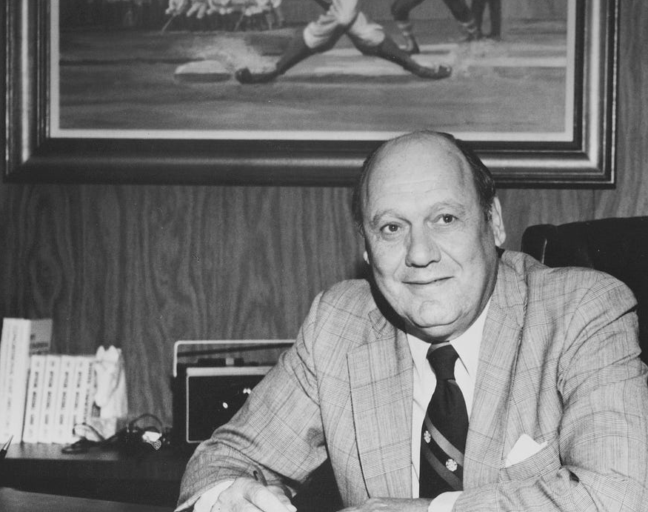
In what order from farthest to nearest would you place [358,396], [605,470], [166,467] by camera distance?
[166,467]
[358,396]
[605,470]

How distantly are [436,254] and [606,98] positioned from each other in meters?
0.97

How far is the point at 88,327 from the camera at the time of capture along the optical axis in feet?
9.99

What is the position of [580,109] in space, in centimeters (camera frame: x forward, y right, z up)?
(276, 64, 37)

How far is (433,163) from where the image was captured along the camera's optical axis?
6.70ft

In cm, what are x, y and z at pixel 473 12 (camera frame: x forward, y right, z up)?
(281, 38, 62)

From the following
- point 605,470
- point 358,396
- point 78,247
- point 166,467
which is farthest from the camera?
point 78,247

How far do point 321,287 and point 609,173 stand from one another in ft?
2.61

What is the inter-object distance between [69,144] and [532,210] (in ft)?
4.12

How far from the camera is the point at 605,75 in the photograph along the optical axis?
8.99 ft

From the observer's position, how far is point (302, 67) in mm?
2909

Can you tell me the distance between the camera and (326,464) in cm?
286

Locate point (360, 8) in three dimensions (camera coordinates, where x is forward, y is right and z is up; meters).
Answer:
(2.87, 0.09, 0.65)

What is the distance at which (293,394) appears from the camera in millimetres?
2115

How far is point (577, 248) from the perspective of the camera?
2.13 m

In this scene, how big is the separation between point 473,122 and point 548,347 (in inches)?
40.3

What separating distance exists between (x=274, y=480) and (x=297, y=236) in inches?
38.6

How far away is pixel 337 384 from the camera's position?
6.81ft

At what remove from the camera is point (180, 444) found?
2767 millimetres

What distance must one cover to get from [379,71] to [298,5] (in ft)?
0.93

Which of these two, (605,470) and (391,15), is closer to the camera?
(605,470)

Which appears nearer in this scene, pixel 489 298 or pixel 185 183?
pixel 489 298
